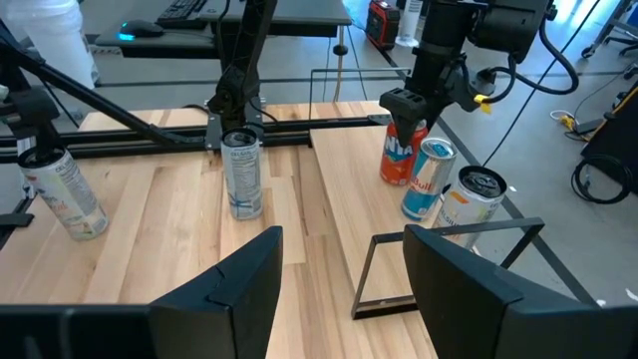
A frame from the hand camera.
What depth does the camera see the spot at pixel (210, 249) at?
Roughly 52 centimetres from the viewpoint.
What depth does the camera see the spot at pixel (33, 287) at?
Roughly 46 centimetres from the viewpoint.
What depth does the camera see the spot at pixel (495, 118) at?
Roughly 254 centimetres from the viewpoint.
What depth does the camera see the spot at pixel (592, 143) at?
Roughly 207 centimetres from the viewpoint.
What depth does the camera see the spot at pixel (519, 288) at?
Roughly 6 centimetres from the viewpoint.
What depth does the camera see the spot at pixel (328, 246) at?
Roughly 54 centimetres from the viewpoint.
